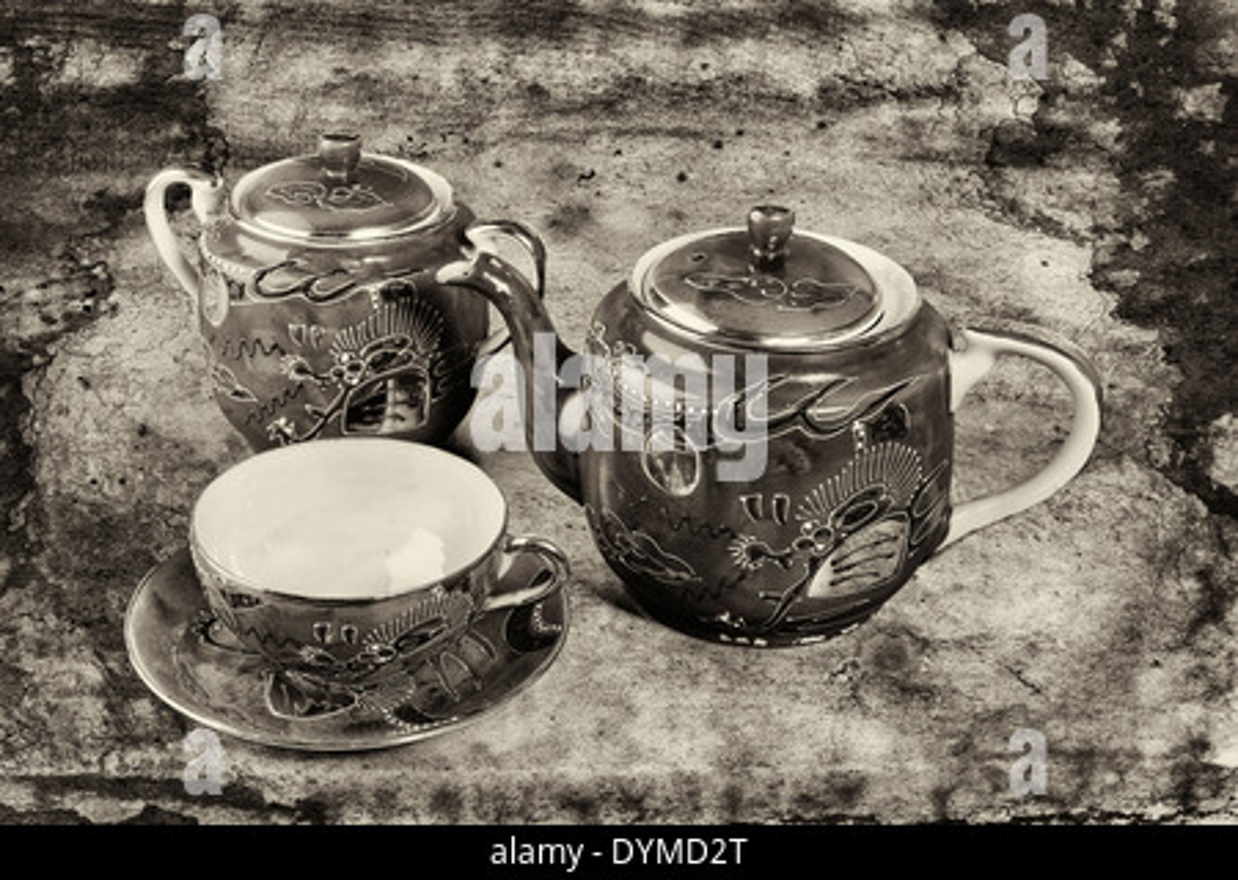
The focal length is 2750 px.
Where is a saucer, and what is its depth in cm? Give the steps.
Location: (262, 688)
Edges: (130, 661), (537, 677)
Span in pixels = √((537 − 130)² + (677 − 661)²) = 407 px
True span ≈ 12.6 cm
Depth = focal length × true span ÷ span in pixels = 2750 × 12.6 ÷ 407 = 85.1 cm
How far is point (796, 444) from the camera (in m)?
0.814
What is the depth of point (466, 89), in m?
1.142
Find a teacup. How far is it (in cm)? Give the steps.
Location: (361, 559)
Edges: (193, 556), (568, 565)
Span in pixels = √((568 − 193)² + (565 − 556)²) = 375 px
True span ≈ 12.1 cm
Depth = focal length × true span ÷ span in pixels = 2750 × 12.1 ÷ 375 = 88.7 cm
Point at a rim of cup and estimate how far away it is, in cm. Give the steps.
Location: (298, 463)
Edges: (191, 512), (504, 501)
Span in pixels = √((504 − 191)² + (512 − 501)²) = 313 px
True span ≈ 10.1 cm
Depth = focal length × true span ÷ span in pixels = 2750 × 10.1 ÷ 313 = 88.7 cm
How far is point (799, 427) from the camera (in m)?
0.811
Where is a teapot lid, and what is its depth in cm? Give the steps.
Location: (771, 287)
Edges: (634, 276), (914, 295)
Span in pixels = √((914 − 634)² + (295 − 276)²) = 281 px
True span ≈ 8.5 cm
Depth = focal length × true span ÷ span in pixels = 2750 × 8.5 ÷ 281 = 83.2 cm
